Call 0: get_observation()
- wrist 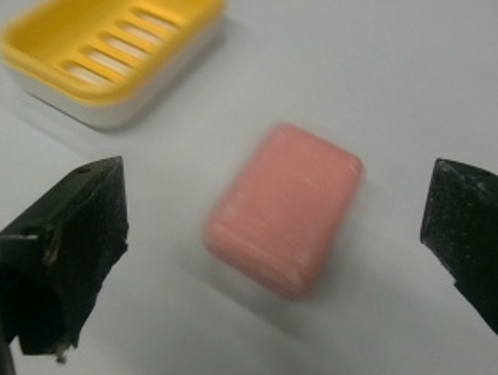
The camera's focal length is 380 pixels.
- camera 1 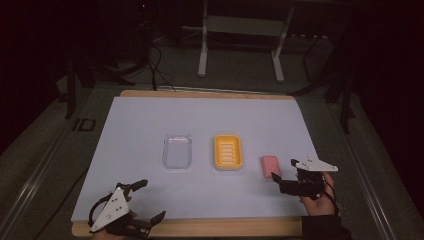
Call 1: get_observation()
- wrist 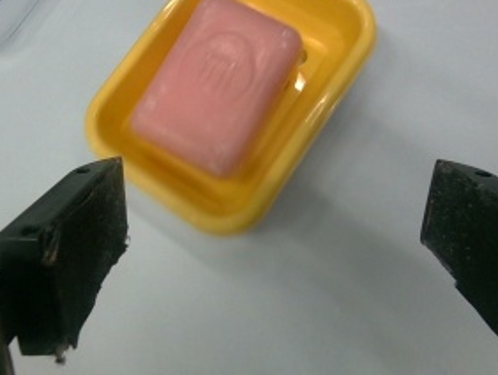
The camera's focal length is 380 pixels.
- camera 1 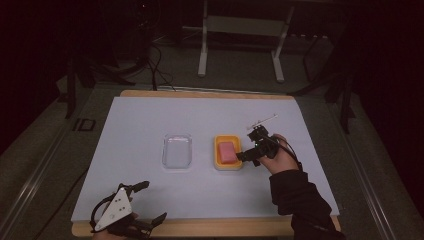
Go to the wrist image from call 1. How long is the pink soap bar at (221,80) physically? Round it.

around 3 in

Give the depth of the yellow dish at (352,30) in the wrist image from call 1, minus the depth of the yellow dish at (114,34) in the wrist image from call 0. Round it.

-3 in

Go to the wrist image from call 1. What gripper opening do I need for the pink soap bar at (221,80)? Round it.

around 2 in

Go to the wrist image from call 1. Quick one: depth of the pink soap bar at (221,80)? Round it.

around 6 in

